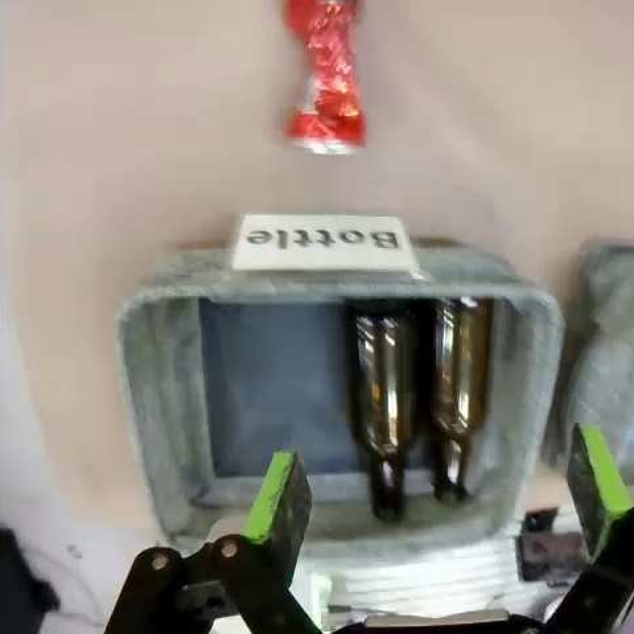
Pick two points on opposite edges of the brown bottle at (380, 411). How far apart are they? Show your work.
Physical size ≈ 4.3 cm
Edge pixels: (353, 411), (412, 411)
Size in pixels = 412 - 353 = 59 px
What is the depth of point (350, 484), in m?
0.41
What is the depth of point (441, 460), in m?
0.38
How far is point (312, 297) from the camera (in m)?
0.27
